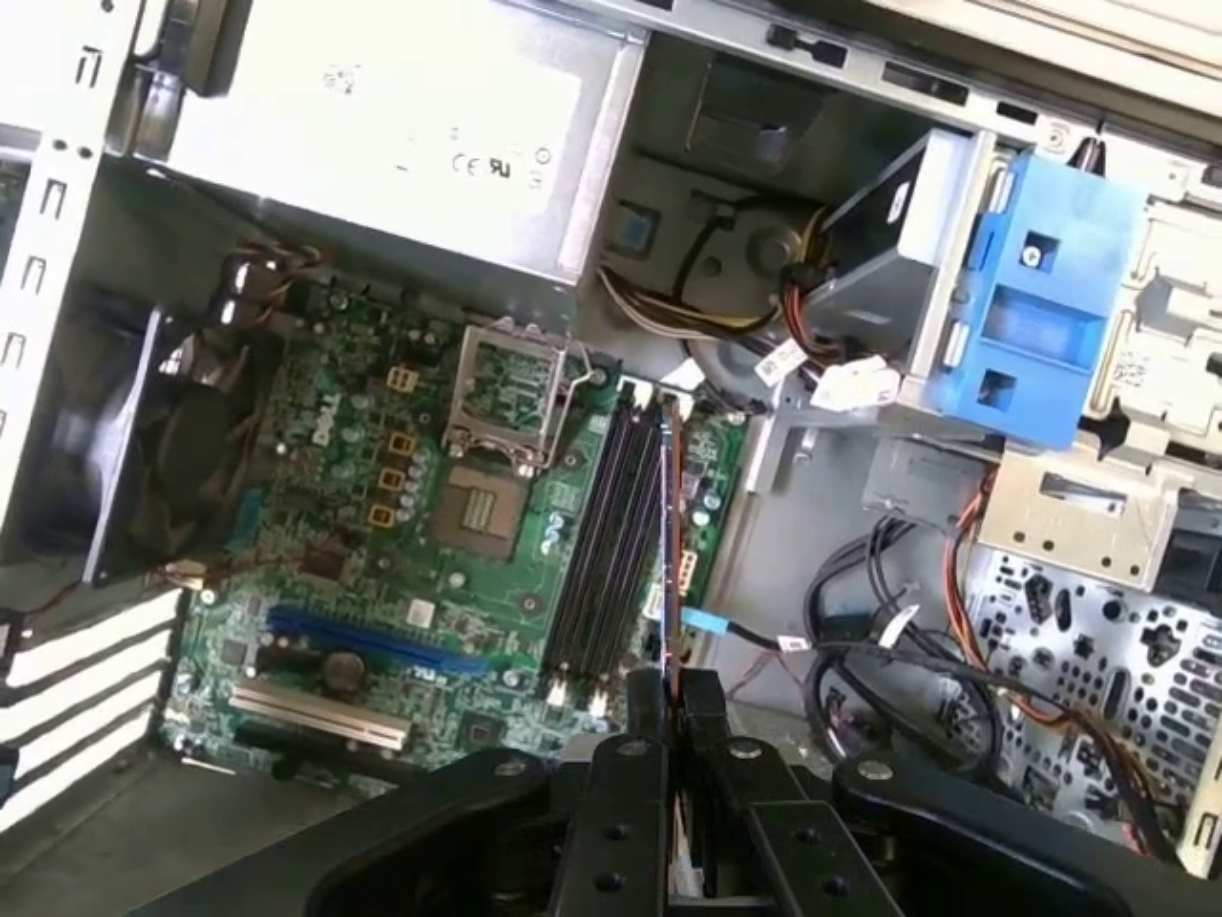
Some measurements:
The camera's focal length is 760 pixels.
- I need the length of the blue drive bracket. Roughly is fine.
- roughly 81 mm
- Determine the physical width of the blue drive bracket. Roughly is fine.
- roughly 44 mm
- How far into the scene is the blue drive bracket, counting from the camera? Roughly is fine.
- roughly 229 mm
